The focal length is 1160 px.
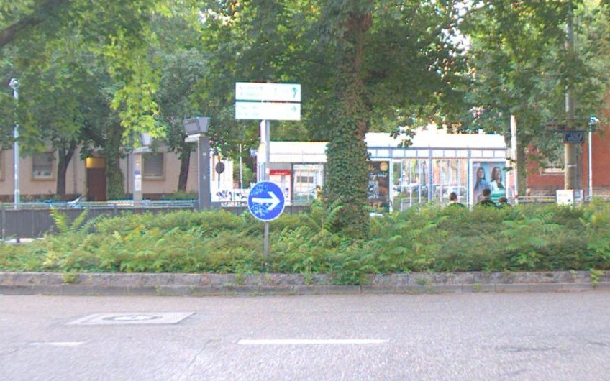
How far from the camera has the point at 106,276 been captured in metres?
18.2

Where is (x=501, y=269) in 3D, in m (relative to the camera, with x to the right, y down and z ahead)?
(3.00, 1.15, 17.59)

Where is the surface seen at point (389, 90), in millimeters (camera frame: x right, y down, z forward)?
(1451, -1638, 20001)

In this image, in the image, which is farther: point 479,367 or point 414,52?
point 414,52

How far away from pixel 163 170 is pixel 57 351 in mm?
63184

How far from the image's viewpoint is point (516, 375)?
29.9 ft

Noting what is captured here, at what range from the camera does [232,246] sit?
752 inches

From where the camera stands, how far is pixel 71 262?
18.8 m

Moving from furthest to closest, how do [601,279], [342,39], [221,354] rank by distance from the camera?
1. [342,39]
2. [601,279]
3. [221,354]

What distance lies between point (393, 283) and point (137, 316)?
4676mm

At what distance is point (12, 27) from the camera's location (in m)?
21.4

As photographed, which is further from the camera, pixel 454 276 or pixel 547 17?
pixel 547 17

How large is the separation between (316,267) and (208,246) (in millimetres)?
1754

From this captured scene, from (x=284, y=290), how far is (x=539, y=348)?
7127 millimetres

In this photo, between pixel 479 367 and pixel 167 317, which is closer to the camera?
pixel 479 367

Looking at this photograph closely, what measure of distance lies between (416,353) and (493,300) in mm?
5072

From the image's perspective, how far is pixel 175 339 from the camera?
464 inches

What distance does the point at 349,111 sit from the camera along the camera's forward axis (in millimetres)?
19773

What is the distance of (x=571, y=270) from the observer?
17437 millimetres

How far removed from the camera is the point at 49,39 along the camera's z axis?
23.4m

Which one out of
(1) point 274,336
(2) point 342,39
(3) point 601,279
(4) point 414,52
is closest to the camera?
(1) point 274,336

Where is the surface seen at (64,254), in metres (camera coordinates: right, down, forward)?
(-3.77, 0.97, 18.79)

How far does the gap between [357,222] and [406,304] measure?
4552 mm
